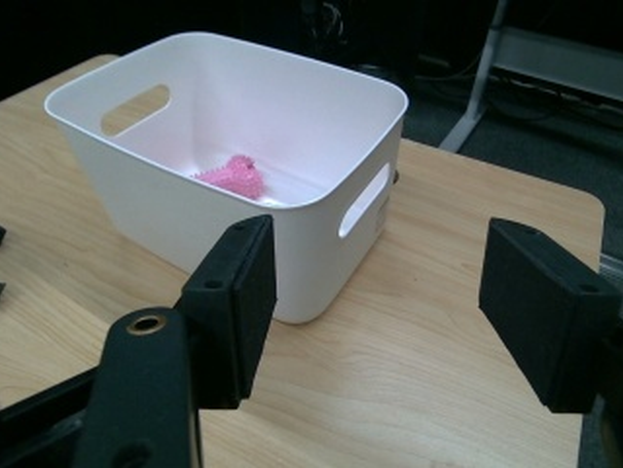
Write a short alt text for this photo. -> A robot gripper's black fingers are open in front of a white plastic bin holding a spiky pink toy.
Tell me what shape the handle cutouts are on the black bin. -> The bin is white, not black; its cutouts are elongated with rounded ends.
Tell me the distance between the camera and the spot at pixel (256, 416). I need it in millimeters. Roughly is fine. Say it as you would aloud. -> Three hundred fourteen millimetres.
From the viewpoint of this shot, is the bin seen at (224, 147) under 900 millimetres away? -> Yep.
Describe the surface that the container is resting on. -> It rests on a table with a light wood-grain top.
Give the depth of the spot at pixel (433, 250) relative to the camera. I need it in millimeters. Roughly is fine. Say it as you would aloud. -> Four hundred seventeen millimetres.
